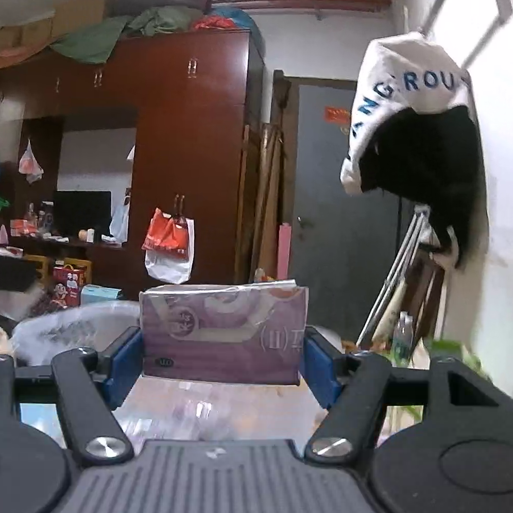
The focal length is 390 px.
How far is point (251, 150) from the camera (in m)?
2.543
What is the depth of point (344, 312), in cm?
255.0
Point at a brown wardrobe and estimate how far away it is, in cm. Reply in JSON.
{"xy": [195, 132], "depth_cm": 246.4}
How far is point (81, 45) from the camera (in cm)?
265.2
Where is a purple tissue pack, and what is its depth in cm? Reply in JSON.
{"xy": [222, 334], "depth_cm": 12.5}
